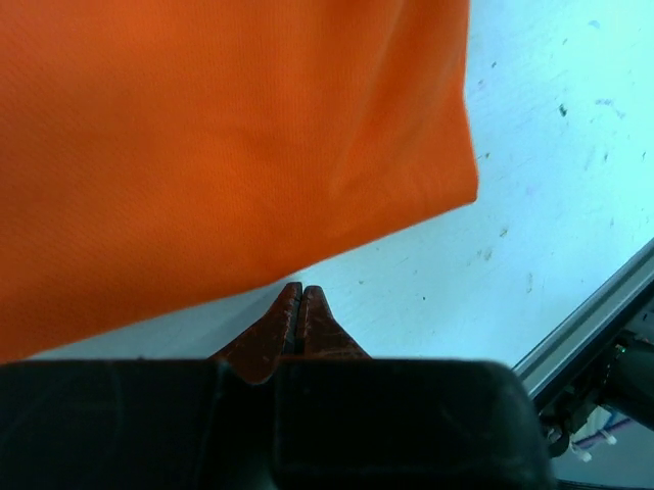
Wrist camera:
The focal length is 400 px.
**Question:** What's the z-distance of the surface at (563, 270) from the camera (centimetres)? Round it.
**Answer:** 27

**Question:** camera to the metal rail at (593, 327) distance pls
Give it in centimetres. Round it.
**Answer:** 31

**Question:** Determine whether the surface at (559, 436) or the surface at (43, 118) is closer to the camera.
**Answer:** surface at (43, 118)

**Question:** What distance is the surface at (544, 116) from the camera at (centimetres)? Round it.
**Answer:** 21

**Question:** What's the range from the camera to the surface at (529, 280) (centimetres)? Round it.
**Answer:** 25

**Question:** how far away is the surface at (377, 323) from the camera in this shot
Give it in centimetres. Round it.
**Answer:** 19

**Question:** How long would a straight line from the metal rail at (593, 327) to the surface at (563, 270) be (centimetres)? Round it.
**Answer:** 8

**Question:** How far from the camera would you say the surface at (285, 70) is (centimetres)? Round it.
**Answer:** 13

